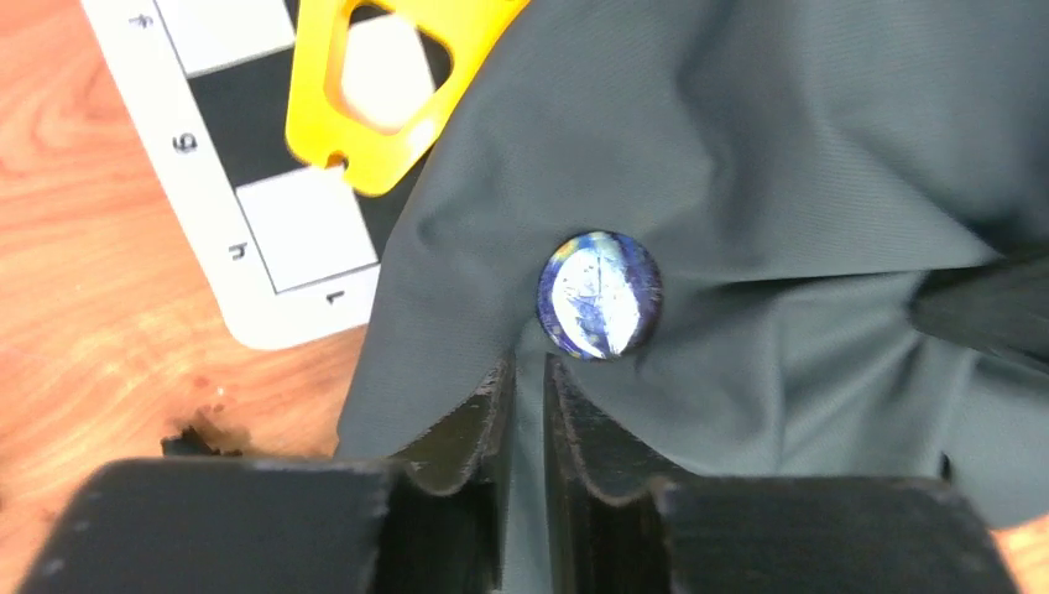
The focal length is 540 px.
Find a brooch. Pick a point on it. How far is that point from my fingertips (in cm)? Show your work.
Where the fingertips would meet: pixel (529, 364), depth ≈ 14.9 cm
Brooch: pixel (600, 296), depth ≈ 17.1 cm
Ahead = object depth − fingertip depth = 17.1 − 14.9 = 2.2 cm
Right of the fingertips ≈ 2.3 cm
Down from the fingertips ≈ -1.9 cm
Distance = √(ahead² + right² + down²) = √(2.2² + 2.3² + (-1.9)²) = 3.7 cm
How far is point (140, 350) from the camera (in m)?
0.185
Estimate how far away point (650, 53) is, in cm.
14.9
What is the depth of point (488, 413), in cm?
10.1
